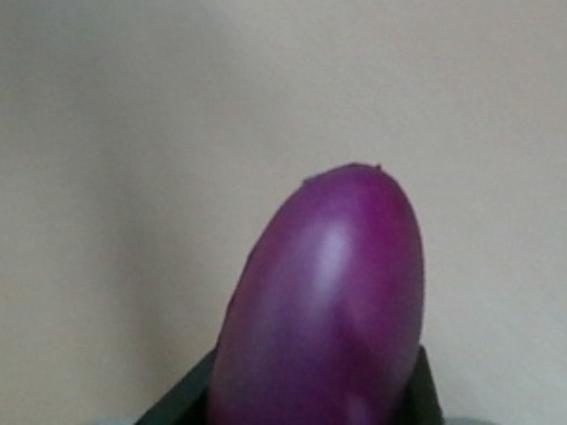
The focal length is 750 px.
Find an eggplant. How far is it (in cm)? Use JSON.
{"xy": [320, 335], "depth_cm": 12.1}
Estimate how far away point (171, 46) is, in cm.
32.6
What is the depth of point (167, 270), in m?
0.328
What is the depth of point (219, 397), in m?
0.130
